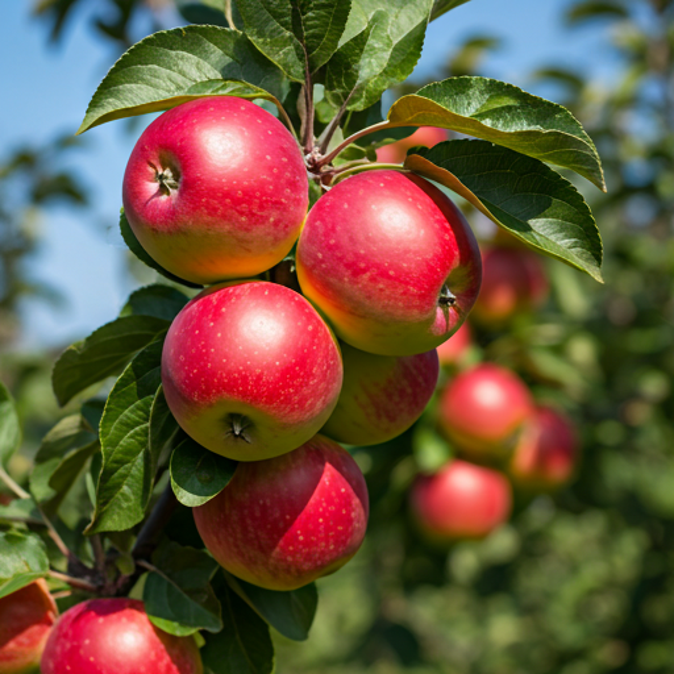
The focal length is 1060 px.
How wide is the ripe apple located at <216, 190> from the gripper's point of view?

72 millimetres or so.

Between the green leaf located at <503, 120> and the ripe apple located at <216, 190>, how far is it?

Looks like 115 millimetres.

